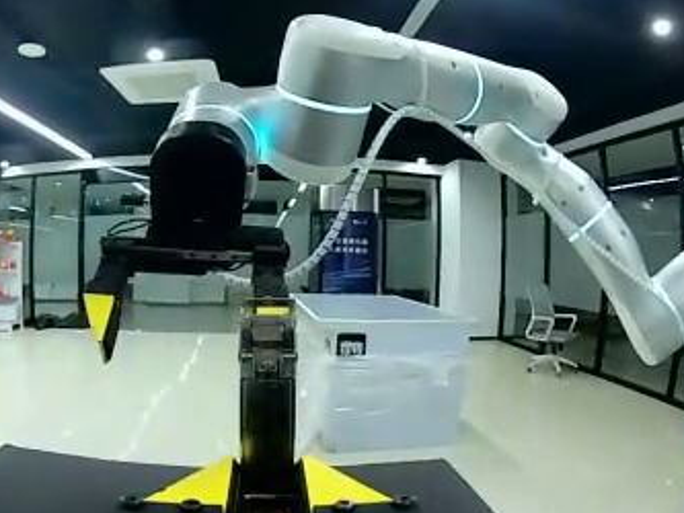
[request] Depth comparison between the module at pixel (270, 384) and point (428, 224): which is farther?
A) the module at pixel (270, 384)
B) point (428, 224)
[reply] B
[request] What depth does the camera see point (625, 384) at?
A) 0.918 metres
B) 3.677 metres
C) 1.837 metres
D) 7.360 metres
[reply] B
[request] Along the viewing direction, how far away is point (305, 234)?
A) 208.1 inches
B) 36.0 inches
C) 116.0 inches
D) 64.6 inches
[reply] A
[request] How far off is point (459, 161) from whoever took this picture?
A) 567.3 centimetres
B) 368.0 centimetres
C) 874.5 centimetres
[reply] A
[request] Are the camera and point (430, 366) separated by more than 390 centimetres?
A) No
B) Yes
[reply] A
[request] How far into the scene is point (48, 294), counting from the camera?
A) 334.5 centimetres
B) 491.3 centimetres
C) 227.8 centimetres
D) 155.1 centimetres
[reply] B
